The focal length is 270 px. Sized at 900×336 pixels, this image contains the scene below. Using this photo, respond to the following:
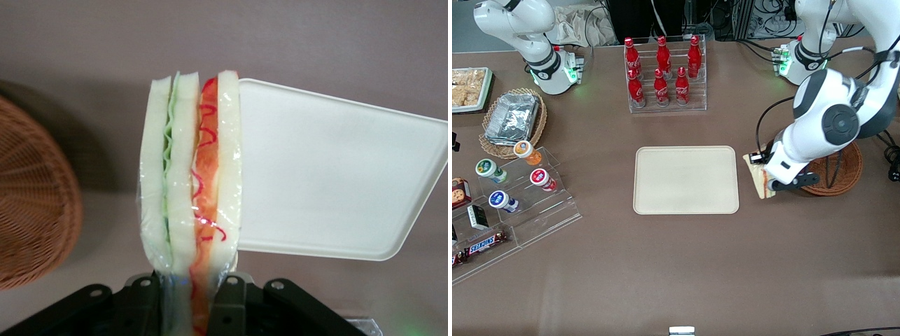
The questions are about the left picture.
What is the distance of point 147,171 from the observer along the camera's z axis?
132 millimetres

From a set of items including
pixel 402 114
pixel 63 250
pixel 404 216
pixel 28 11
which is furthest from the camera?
pixel 404 216

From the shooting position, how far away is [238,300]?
0.101 metres

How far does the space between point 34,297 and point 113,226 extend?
19.8cm

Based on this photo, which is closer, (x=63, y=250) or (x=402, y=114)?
(x=63, y=250)

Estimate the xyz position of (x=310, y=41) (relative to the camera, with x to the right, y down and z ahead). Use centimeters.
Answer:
(10.8, -16.8, 34.7)

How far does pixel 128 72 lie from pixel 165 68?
0.152ft

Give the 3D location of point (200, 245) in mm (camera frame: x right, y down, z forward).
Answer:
(-11, 33, 121)

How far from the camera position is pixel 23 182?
0.358 metres

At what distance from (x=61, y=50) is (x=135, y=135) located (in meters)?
0.129

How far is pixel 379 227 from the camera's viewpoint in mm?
480

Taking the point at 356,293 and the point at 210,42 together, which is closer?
the point at 210,42

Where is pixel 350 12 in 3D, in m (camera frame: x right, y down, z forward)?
(0.157, -0.200, 0.339)

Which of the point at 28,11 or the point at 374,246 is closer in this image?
the point at 28,11

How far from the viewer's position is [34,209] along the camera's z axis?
377 millimetres

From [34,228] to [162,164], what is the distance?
36.4 cm

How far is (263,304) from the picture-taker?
106 mm

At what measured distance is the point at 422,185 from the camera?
45.5cm

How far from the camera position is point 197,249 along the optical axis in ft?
0.397

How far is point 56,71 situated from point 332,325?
14.93 inches

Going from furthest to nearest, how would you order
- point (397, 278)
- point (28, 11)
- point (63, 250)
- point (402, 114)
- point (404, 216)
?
1. point (397, 278)
2. point (404, 216)
3. point (402, 114)
4. point (63, 250)
5. point (28, 11)

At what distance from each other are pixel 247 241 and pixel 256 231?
0.023 metres

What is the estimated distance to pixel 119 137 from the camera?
367 millimetres
